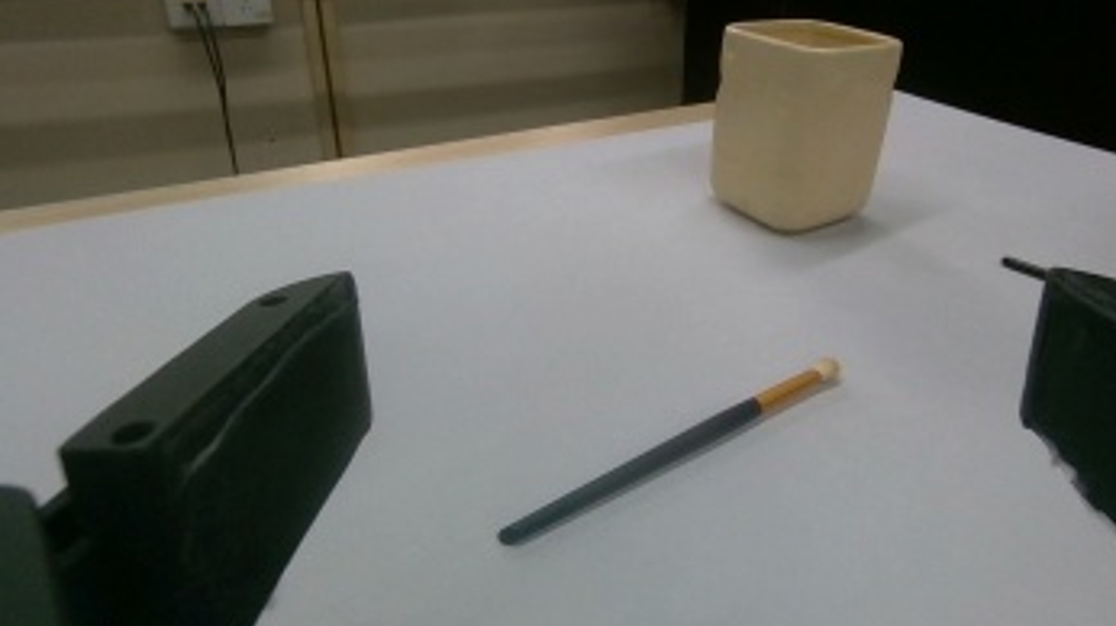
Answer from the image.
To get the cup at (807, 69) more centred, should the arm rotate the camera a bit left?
No
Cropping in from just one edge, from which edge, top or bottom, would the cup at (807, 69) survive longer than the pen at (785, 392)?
Bottom
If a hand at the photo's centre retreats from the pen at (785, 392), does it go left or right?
Left
